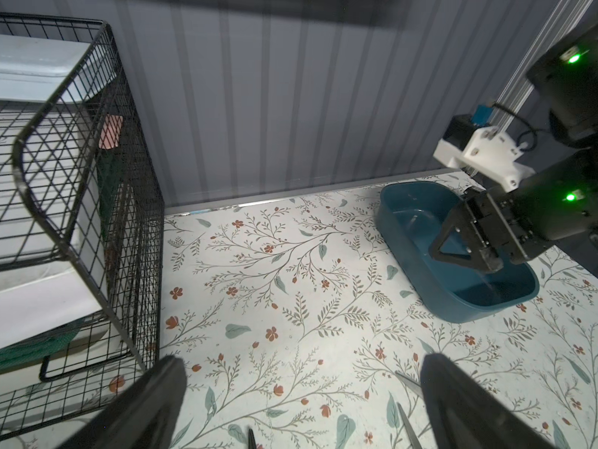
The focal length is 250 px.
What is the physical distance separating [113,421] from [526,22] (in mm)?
759

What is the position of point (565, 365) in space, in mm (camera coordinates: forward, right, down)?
(340, 364, 180)

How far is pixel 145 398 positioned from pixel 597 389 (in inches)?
20.58

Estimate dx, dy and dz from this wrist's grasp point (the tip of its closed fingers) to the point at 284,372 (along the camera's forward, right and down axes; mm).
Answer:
(202, -17, 113)

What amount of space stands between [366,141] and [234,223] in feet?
1.046

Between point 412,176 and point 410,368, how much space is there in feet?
1.439

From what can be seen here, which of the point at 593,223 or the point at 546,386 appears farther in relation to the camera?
the point at 546,386

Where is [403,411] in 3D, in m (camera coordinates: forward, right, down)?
(0.281, 0.118, 0.196)

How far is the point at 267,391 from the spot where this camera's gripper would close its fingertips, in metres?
0.228

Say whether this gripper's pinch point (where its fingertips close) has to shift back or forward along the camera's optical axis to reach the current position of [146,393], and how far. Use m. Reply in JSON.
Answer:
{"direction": "back", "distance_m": 0.021}

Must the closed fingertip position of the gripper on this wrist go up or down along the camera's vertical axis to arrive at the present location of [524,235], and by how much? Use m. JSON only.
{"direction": "up", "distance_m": 0.041}

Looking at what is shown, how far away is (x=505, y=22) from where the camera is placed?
0.462m

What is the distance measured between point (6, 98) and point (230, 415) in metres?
0.343

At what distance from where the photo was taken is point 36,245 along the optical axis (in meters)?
0.132

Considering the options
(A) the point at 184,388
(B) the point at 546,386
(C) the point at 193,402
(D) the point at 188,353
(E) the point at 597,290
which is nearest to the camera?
(A) the point at 184,388

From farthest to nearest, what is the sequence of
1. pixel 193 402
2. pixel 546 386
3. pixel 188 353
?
pixel 546 386
pixel 188 353
pixel 193 402

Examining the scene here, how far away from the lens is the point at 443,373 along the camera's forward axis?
8.1cm

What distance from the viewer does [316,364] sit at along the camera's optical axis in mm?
307

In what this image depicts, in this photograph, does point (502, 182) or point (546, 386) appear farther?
point (546, 386)

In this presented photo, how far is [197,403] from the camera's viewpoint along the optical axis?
26.8cm

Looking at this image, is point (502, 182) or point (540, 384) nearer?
point (502, 182)

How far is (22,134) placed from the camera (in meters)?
0.113

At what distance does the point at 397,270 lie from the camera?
417 millimetres

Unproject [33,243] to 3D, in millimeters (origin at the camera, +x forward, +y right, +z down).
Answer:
(132, -139, 9)

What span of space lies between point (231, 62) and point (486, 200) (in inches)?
14.02

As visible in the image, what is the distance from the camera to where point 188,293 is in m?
0.350

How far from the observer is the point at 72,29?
0.924 feet
